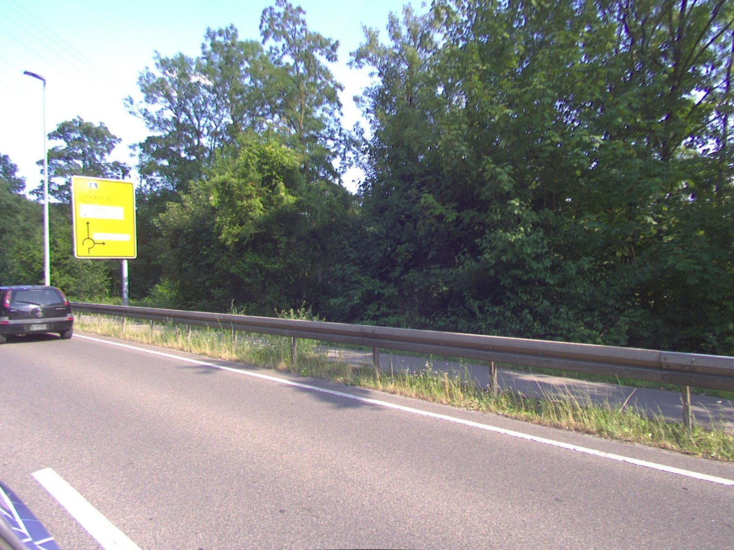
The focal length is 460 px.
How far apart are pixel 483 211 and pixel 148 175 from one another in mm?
32845

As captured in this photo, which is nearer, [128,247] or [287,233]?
[287,233]

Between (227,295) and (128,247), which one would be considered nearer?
(227,295)

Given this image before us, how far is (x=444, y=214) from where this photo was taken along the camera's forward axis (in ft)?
35.9

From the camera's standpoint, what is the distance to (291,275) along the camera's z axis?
16.1m

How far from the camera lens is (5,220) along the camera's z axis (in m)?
51.9

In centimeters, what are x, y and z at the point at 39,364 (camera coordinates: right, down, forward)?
(-602, 159, 847)

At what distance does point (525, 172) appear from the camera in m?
9.37

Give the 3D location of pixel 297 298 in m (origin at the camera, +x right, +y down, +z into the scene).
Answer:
(-2.50, 0.80, 16.50)

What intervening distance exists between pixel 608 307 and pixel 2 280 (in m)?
53.4

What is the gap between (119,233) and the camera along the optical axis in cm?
2046

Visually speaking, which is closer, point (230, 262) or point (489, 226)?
point (489, 226)

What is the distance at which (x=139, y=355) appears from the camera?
9.34 m

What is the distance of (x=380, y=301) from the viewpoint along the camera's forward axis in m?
12.4

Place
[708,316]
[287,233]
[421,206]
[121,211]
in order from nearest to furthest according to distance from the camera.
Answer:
[708,316], [421,206], [287,233], [121,211]

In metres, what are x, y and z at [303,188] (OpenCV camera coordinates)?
(-2.08, -2.77, 15.11)

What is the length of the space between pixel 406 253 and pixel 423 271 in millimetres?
1724

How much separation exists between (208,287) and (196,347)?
7078 mm

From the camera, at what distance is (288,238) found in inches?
552

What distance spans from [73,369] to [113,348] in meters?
2.56

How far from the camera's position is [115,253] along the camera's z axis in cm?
2033

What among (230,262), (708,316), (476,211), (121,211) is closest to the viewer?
(708,316)

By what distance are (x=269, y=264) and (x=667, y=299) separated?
35.3 ft
